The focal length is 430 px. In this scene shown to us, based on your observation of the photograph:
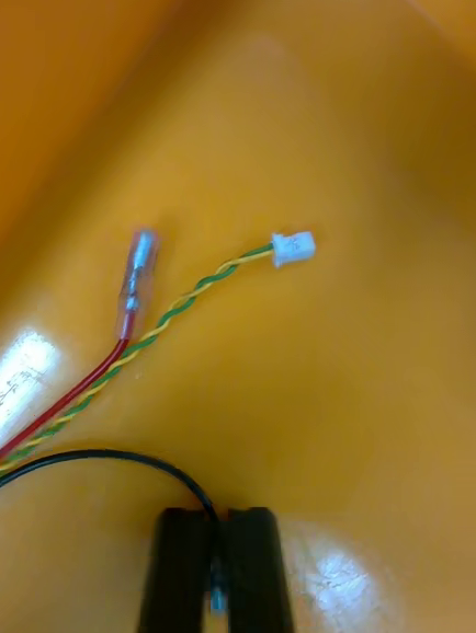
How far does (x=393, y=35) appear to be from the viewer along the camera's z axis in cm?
8.8

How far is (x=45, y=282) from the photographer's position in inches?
3.65

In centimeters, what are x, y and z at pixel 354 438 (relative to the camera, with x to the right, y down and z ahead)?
(2.7, 2.8, 10.2)

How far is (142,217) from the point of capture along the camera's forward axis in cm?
9.1

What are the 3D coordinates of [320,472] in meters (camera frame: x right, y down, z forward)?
(0.019, 0.037, 0.103)

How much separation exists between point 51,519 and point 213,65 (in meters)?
0.109

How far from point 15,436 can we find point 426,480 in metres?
0.097

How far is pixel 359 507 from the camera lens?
0.345 ft

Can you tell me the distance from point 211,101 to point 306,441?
0.078 metres

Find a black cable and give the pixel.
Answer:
(97, 453)

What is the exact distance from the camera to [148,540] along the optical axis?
10.4cm

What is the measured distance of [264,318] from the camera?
0.316 feet

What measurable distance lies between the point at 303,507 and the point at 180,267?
0.064m

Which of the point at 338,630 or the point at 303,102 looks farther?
the point at 338,630

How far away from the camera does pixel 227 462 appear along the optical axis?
102 millimetres

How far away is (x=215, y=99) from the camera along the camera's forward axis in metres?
0.088
